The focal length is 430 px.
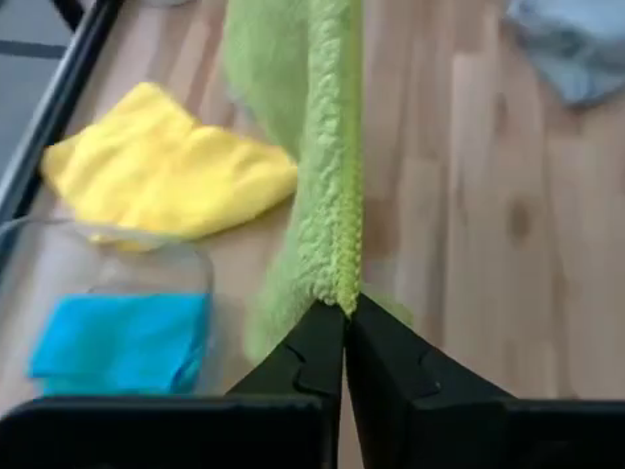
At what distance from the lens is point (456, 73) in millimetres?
465

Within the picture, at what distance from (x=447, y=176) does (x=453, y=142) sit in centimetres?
4.0

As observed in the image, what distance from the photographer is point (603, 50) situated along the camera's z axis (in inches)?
17.26

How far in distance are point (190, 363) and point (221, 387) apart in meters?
0.043

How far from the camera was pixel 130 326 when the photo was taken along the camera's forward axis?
0.335 meters

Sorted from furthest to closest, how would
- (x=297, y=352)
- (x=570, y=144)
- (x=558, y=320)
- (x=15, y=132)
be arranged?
(x=15, y=132) → (x=570, y=144) → (x=558, y=320) → (x=297, y=352)

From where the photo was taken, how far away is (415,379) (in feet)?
0.205

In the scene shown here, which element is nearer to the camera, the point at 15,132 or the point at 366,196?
the point at 366,196

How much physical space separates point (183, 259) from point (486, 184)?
0.301m

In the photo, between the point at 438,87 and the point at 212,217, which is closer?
the point at 212,217

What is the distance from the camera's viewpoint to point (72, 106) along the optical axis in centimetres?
47.5

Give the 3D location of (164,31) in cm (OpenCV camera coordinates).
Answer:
(-17.9, -24.5, 51.4)

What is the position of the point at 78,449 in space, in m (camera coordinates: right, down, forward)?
(-0.019, 0.017, 0.034)

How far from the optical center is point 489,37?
1.581 ft

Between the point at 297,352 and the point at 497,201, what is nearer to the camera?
the point at 297,352

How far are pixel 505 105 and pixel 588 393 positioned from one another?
0.284 metres

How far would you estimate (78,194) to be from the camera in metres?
0.426

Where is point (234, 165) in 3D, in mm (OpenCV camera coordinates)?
(-76, -66, 415)

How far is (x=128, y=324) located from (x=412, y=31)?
1.410 ft

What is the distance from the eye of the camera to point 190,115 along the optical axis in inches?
18.14

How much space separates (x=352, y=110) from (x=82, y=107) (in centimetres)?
45.5

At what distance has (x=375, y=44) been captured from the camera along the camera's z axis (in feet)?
1.596

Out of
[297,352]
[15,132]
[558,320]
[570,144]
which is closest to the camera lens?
[297,352]
